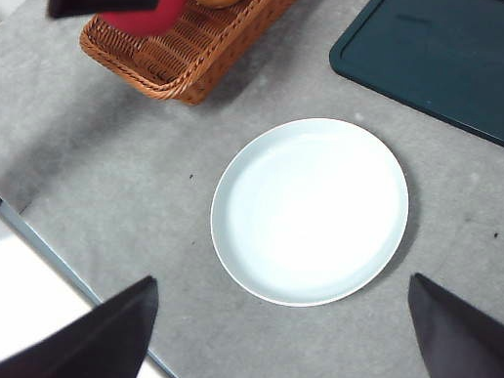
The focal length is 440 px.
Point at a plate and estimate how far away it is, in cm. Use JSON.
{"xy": [309, 211], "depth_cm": 41.5}
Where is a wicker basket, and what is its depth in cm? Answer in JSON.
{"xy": [193, 64], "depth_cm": 44.9}
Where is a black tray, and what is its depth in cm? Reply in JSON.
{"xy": [486, 58], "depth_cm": 43.2}
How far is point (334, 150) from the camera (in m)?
0.433
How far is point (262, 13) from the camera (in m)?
0.489
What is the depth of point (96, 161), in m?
0.520
